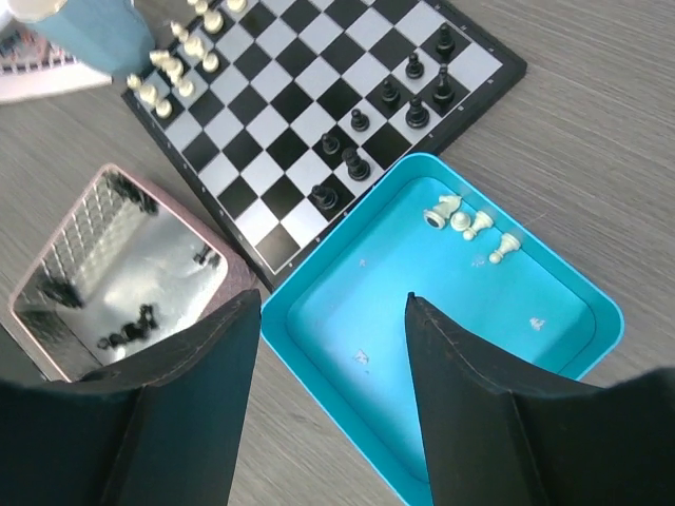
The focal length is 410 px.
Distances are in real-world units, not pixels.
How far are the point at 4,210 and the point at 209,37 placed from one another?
1.024 ft

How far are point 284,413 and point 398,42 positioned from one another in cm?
33.5

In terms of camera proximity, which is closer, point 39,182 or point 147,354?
point 147,354

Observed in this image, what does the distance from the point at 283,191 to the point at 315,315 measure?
0.112 m

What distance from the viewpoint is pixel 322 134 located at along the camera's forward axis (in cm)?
33.7

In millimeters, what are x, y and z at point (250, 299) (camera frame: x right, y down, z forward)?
(-29, 15, 134)

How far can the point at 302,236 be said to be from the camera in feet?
1.159

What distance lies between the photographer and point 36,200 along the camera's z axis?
462 mm

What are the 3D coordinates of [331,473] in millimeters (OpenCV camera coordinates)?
(-6, 179, 332)

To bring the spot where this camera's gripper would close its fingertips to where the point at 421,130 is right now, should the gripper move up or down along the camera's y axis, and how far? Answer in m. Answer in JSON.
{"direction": "up", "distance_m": 0.119}

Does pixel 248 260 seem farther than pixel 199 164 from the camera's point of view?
No

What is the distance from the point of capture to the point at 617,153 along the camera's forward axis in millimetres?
314

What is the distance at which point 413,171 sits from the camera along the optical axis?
12.92 inches

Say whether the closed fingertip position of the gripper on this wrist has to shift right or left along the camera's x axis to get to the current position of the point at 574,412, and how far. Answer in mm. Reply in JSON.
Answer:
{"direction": "right", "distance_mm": 29}

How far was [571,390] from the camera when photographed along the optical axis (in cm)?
6.7

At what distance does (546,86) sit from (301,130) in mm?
209

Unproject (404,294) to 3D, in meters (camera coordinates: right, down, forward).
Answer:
(0.053, 0.034, 0.338)

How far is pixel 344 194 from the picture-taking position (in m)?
0.349

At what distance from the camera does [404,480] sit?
288 millimetres

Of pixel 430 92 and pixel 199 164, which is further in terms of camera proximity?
pixel 199 164

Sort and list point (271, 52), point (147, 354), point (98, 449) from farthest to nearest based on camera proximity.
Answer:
point (271, 52) > point (147, 354) > point (98, 449)

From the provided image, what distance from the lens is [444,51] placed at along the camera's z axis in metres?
0.343

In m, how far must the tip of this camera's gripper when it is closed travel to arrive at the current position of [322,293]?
0.207

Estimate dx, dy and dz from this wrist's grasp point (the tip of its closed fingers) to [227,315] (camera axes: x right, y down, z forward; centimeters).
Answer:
(-2.9, 0.0, -3.4)

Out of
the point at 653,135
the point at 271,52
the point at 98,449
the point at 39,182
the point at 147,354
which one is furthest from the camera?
the point at 39,182

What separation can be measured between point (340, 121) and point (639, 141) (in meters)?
0.235

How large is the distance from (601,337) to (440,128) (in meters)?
0.195
